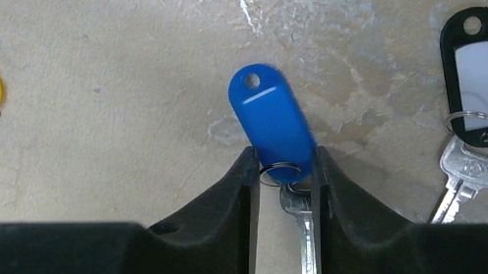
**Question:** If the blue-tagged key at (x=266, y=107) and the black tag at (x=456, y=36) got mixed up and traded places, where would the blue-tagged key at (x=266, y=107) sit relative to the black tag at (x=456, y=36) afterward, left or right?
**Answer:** right

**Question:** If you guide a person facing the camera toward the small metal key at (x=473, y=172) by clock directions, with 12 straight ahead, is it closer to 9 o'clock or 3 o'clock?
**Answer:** 9 o'clock

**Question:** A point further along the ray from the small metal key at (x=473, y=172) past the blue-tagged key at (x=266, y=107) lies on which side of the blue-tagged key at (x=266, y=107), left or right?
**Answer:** left

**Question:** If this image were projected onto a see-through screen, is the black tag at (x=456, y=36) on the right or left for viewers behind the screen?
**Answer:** left

